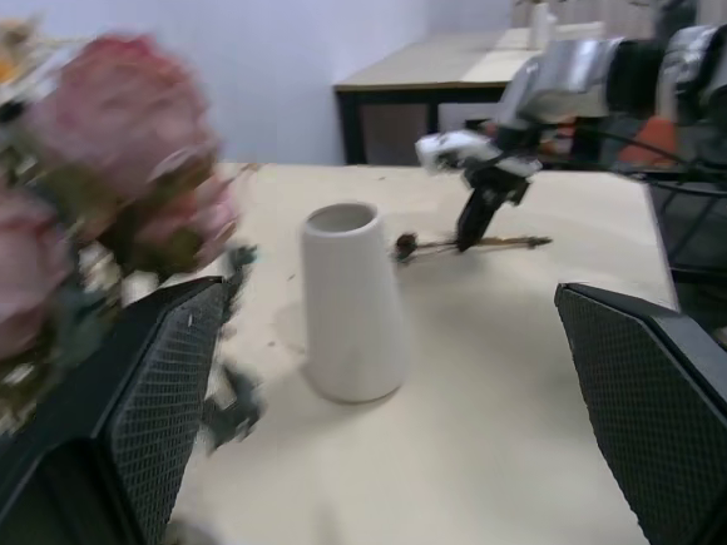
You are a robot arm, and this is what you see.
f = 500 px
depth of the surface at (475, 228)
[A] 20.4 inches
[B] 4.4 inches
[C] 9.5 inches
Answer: A
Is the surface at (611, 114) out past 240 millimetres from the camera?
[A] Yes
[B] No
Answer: A
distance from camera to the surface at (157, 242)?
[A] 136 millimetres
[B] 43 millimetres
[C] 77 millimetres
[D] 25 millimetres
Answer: A
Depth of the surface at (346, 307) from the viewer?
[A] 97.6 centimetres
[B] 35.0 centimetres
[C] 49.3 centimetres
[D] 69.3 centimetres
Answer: B
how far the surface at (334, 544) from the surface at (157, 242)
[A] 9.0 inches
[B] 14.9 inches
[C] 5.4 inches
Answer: A
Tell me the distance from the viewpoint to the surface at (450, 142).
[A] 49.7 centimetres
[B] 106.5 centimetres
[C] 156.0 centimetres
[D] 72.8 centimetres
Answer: A
